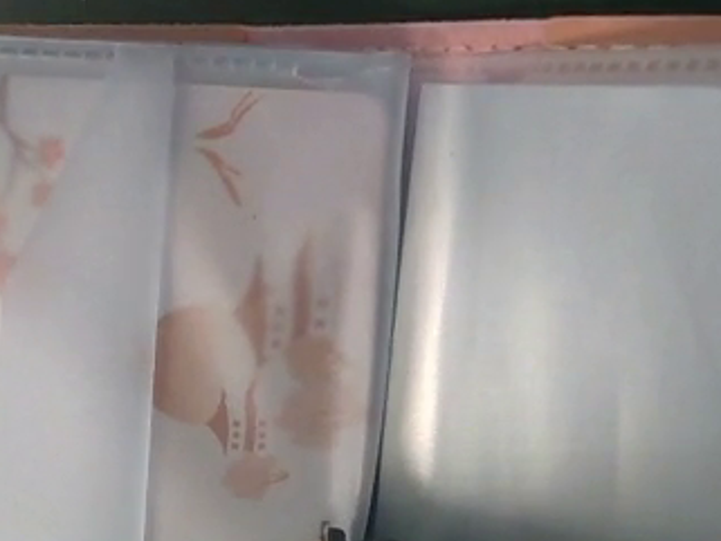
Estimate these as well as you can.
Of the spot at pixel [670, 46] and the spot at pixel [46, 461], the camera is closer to the spot at pixel [670, 46].
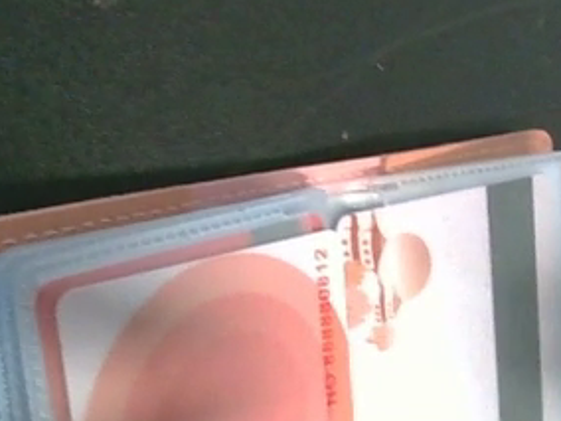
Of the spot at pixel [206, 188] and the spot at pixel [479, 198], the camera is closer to the spot at pixel [206, 188].
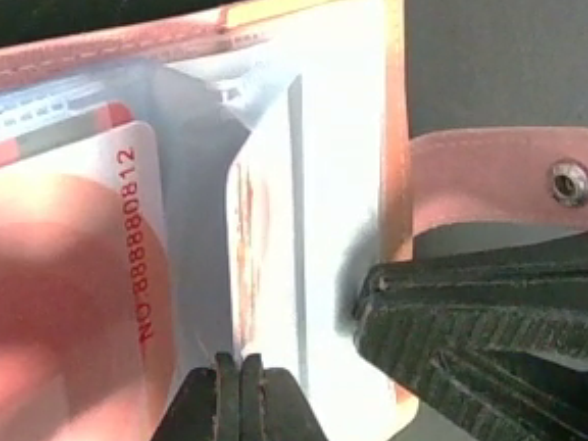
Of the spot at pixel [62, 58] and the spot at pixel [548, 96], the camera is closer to the spot at pixel [62, 58].
